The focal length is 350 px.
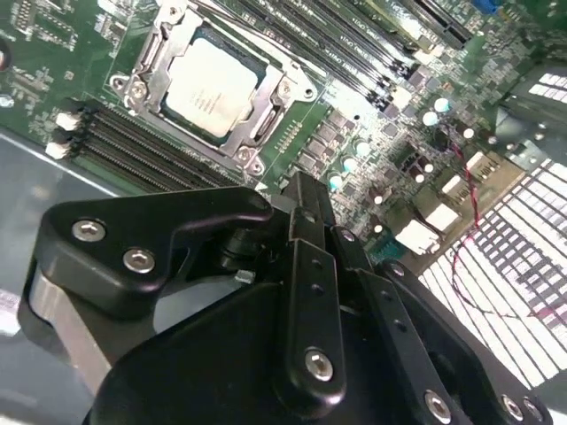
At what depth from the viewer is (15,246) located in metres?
0.239

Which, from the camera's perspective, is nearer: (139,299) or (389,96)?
(139,299)

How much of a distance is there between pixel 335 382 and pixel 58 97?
22.6cm

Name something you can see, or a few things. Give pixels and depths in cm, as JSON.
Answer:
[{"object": "cpu", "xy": [211, 87], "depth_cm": 19.6}]

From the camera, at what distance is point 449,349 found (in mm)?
94

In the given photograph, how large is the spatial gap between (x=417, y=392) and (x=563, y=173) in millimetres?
162

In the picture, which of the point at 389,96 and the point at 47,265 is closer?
the point at 47,265

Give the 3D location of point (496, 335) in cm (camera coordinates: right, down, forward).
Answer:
(9.8, 5.7, 15.9)

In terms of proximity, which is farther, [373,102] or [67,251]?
[373,102]

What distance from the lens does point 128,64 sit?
0.197 metres

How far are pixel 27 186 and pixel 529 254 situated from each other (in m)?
0.281

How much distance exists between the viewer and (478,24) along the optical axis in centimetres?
18.6

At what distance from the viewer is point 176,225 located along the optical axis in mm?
84

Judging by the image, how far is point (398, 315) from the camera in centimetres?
8.6

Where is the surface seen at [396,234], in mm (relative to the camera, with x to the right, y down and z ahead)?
(71, 15, 219)

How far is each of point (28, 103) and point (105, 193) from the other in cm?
6.8

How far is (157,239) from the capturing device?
77mm

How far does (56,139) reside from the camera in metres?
0.202
